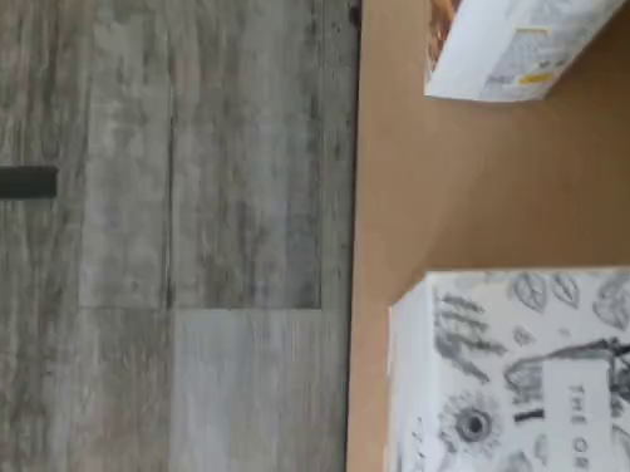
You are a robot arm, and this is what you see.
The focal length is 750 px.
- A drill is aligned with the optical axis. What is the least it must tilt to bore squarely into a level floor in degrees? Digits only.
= 8
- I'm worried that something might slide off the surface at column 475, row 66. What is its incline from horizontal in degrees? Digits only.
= 89
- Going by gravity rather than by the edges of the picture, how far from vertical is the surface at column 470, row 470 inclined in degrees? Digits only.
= 77
